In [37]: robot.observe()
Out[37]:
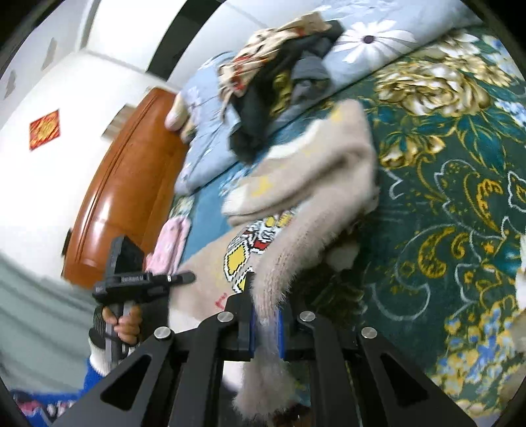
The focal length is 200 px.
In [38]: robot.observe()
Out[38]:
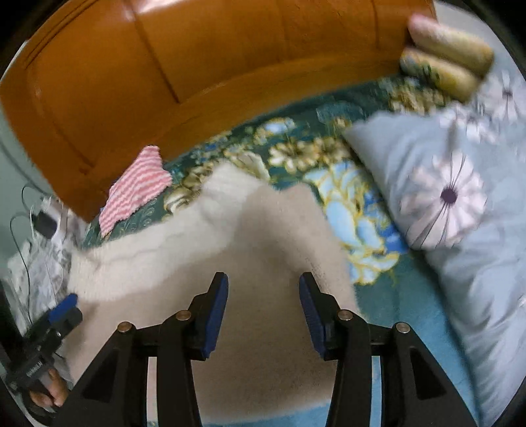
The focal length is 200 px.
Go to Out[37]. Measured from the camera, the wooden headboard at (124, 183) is 107.4 cm away.
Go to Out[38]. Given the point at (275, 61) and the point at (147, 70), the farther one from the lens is the point at (275, 61).
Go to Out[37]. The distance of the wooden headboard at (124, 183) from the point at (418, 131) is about 142.6 cm.
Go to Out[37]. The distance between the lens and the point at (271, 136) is 53.0 cm.
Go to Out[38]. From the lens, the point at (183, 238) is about 20.7 cm away.
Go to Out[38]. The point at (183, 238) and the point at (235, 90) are 38.0 cm apart.
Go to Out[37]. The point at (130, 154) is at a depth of 112.0 cm.
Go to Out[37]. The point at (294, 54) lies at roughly 34.4 cm from the camera.
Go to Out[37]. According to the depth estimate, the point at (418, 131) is 20.5 cm from the camera.
